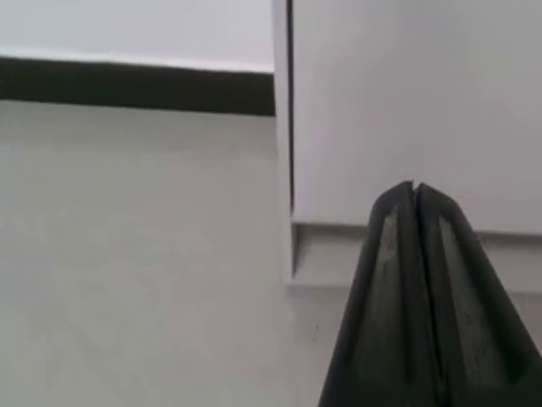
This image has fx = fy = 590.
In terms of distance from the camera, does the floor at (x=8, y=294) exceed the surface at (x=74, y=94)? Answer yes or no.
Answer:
no
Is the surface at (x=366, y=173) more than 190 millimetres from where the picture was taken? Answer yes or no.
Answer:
yes
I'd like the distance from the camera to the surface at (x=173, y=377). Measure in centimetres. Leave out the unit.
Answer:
53.3
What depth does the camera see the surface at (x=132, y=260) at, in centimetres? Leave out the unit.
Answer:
60.4
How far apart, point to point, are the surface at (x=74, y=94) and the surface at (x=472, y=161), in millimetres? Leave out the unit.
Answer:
471
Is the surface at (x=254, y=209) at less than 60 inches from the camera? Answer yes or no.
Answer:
yes
